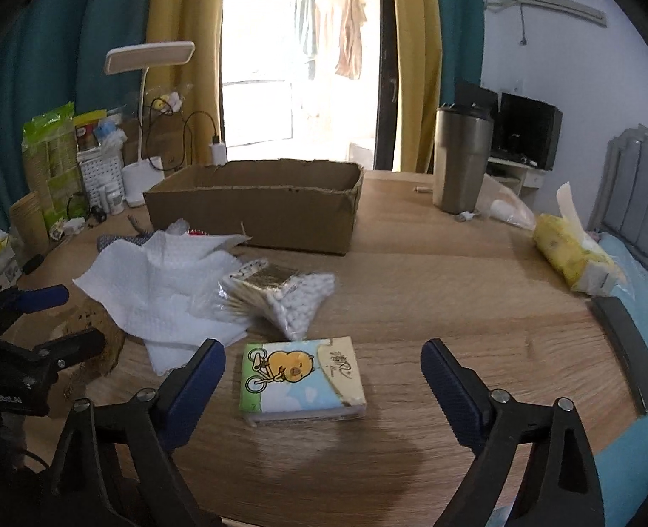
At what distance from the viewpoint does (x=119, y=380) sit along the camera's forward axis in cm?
13.4

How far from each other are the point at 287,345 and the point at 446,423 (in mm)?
107

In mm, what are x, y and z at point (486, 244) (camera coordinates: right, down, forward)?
(208, -25, 289)

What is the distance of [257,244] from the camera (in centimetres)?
27.7

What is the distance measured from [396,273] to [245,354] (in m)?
0.159

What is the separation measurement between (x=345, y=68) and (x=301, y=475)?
1880mm

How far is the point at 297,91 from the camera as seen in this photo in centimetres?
152.2

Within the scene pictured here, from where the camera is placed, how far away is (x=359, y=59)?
1297 millimetres

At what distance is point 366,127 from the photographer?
1.607 m

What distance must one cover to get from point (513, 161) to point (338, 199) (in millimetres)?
1409

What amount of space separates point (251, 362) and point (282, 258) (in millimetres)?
142

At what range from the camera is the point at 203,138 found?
595mm

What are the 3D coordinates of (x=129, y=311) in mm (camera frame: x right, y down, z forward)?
(-148, 37, 158)

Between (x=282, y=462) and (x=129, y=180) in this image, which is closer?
(x=282, y=462)

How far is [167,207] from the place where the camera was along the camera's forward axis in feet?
0.861

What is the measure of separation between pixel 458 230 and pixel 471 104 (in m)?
1.429

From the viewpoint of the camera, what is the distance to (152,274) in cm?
17.0

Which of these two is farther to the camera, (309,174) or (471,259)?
(309,174)

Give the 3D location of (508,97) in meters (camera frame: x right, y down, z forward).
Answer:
(1.254, -1.126, 1.173)

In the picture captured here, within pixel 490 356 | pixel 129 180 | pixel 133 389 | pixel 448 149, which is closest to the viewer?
pixel 133 389

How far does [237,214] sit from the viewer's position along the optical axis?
252 mm

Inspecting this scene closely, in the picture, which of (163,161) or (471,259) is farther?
(163,161)

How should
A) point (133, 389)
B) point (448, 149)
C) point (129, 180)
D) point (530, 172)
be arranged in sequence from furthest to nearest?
point (530, 172) → point (129, 180) → point (448, 149) → point (133, 389)
